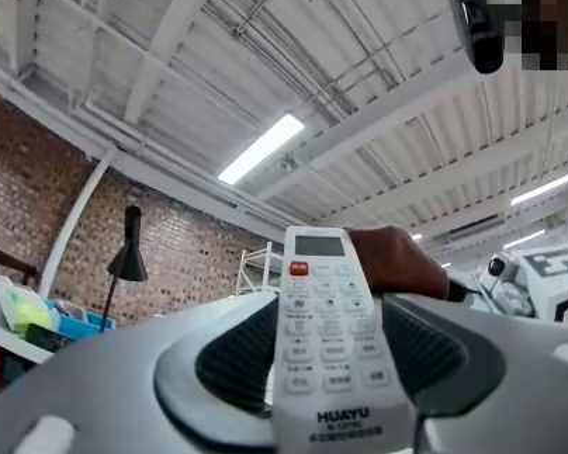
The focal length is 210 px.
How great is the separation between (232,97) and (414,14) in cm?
187.1

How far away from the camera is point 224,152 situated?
8.765 feet

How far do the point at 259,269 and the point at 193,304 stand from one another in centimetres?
105.5

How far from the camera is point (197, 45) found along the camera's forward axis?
58.32 inches

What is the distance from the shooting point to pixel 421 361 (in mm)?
68

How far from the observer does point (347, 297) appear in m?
0.102

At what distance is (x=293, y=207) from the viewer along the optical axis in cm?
374.5

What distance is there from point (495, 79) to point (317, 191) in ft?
9.189

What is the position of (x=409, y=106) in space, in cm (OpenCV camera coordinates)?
(110.9, -107.2, 149.9)

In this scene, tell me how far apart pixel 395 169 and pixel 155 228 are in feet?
10.488

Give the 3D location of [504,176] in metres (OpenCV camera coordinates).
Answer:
(3.649, -0.716, 2.367)

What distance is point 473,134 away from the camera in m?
1.855

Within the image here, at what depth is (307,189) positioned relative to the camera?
324.1cm

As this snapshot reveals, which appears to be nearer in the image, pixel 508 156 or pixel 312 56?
pixel 312 56

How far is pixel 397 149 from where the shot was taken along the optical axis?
2324mm

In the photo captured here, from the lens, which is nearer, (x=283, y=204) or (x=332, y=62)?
(x=332, y=62)

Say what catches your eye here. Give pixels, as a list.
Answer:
- remote [325, 328]

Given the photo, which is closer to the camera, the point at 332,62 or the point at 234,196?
the point at 332,62
